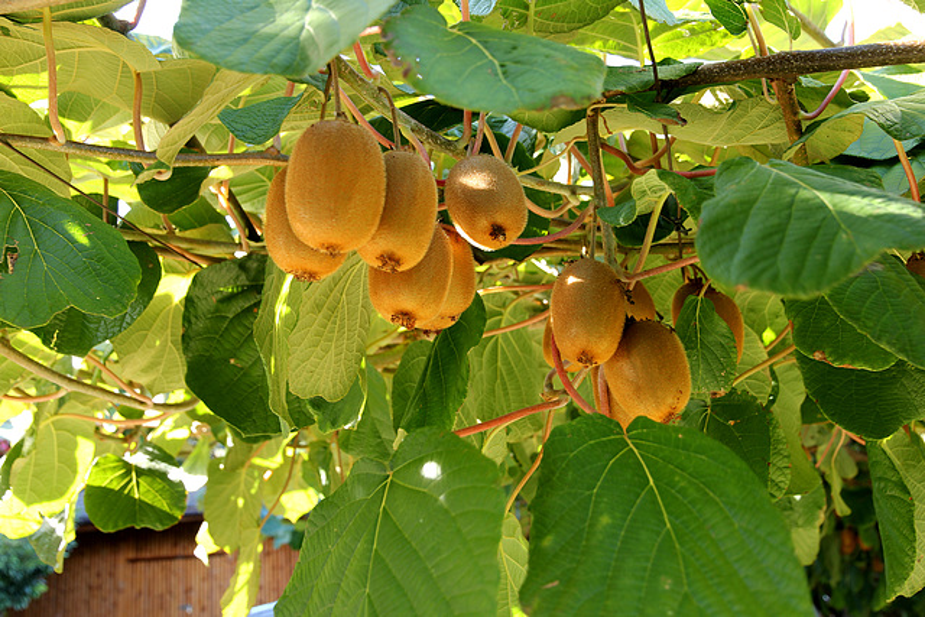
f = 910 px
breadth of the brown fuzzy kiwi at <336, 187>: 4.4 cm
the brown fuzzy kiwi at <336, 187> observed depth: 40.9 cm
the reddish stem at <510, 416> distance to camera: 53.0 cm
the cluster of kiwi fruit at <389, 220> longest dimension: 11.7 cm
